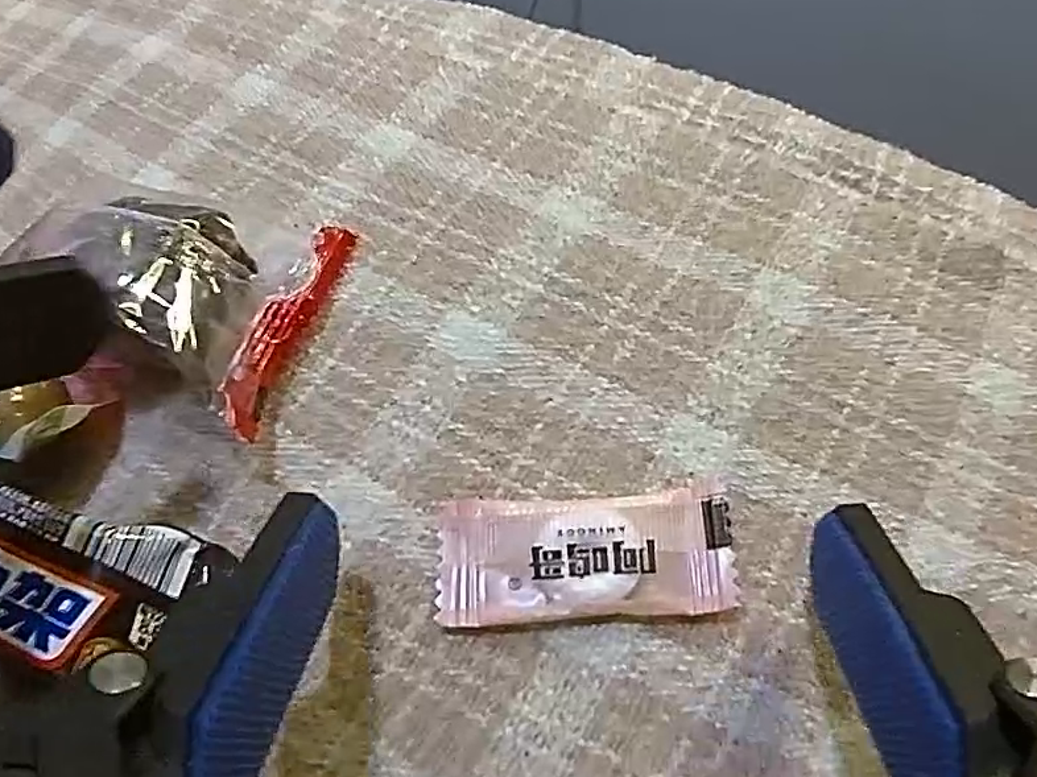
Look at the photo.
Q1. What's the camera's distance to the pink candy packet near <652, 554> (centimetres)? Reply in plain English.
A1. From where the picture was taken, the pink candy packet near <652, 554> is about 12.7 centimetres away.

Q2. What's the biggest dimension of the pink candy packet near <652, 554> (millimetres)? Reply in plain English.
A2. A ruler laid along the pink candy packet near <652, 554> would read about 49 millimetres.

